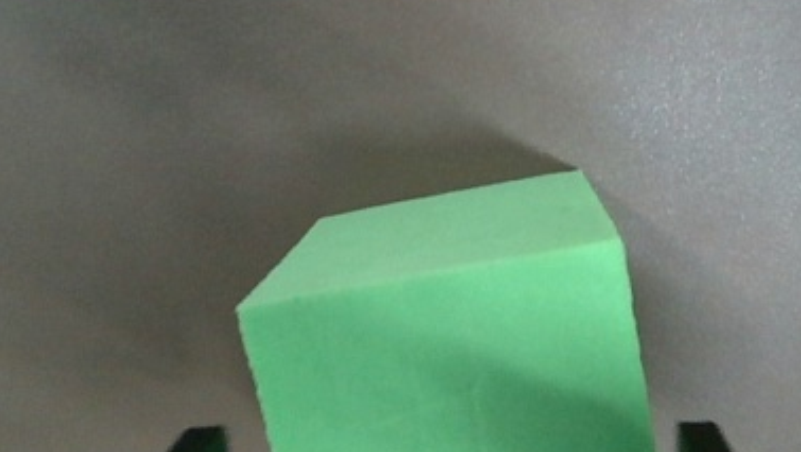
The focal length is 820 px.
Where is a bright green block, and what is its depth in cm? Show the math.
Location: (441, 344)
Endpoints: (272, 443), (643, 375)
Apparent size = sqrt((643 - 272)^2 + (443 - 375)^2) = 377 px
True size: about 5.7 cm
Depth = focal length * true size / apparent size = 820 * 5.7 / 377 = 12.4 cm
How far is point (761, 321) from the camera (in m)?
0.190
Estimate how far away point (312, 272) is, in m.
0.135
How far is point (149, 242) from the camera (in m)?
0.188
